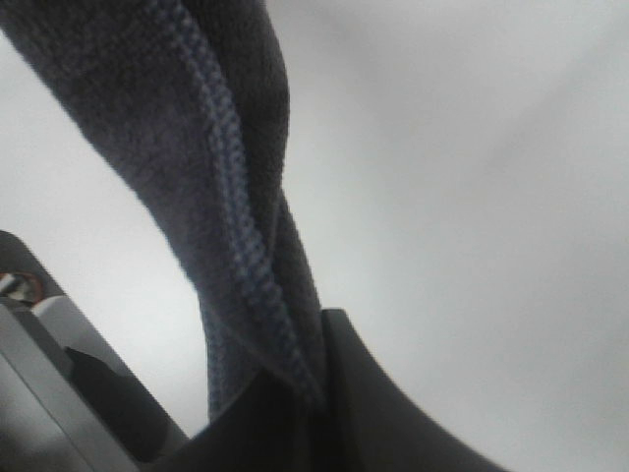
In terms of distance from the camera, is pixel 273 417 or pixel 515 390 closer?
pixel 273 417

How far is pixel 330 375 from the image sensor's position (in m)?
0.088

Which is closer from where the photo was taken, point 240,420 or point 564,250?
point 240,420

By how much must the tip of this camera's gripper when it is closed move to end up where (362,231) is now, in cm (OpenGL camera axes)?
(3.8, 2.1, -27.6)

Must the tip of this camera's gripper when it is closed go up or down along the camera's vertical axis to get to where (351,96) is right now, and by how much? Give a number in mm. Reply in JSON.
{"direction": "up", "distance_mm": 134}

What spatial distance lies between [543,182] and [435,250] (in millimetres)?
101

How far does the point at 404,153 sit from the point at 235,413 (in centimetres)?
34.9

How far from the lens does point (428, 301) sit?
0.386 metres

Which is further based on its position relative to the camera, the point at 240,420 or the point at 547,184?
the point at 547,184

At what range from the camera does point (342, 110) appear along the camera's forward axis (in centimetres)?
41.3

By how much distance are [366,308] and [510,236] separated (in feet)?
0.416

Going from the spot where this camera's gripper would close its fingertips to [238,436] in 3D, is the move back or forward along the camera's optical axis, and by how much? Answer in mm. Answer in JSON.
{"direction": "back", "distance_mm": 52}

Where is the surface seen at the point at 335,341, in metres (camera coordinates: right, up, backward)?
(0.004, -0.025, -0.098)

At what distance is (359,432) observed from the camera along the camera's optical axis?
6.9 centimetres

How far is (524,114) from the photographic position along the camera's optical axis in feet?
1.316

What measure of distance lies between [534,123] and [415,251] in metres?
0.141

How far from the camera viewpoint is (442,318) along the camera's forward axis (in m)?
0.383

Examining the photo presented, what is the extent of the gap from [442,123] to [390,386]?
35.1 cm

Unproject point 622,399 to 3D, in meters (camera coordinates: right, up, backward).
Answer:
(0.228, -0.134, -0.368)

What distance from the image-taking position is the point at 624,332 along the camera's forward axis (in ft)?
1.225

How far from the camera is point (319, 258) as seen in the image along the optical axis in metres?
0.395

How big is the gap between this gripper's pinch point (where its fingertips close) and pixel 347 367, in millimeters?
32

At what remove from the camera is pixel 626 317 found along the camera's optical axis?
1.230ft

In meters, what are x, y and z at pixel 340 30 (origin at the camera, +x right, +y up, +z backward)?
(0.022, 0.161, -0.423)

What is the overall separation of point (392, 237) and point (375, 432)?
32.9 cm
